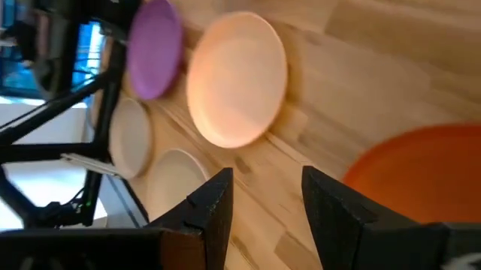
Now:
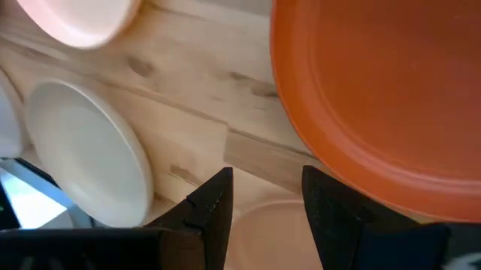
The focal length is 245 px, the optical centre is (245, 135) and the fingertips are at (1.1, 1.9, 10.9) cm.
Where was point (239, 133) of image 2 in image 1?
[293, 235]
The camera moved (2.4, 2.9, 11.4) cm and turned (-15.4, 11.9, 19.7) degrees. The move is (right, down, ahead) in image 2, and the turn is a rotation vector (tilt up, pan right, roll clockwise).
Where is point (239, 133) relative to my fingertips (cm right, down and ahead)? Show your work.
Same point in image 1: (293, 235)
Lens distortion: small, but the parallax is too slight for a reliable depth
Depth ≈ 21.5 cm
Right of the camera = (x − centre x) × depth ÷ focal length = (239 − 245) × 21.5 ÷ 245 = -0.5 cm
Down from the camera = (y − centre y) × depth ÷ focal length = (133 − 135) × 21.5 ÷ 245 = -0.2 cm
From the fingertips = (right, down, depth) − fingertips = (-0.5, -0.2, 21.5) − (1.1, 1.9, 10.9) = (-1.6, -2.1, 10.6) cm
Would closing now pinch that exact spot? no
